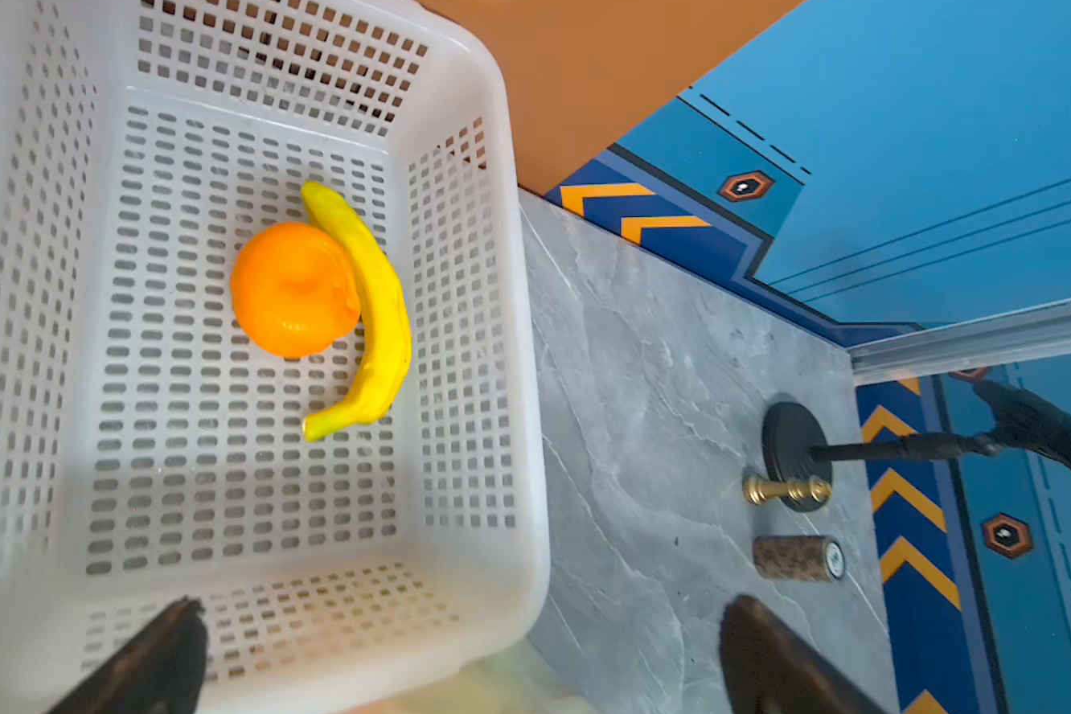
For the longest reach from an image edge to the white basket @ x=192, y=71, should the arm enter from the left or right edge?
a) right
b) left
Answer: a
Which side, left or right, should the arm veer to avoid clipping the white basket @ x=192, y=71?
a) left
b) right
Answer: b
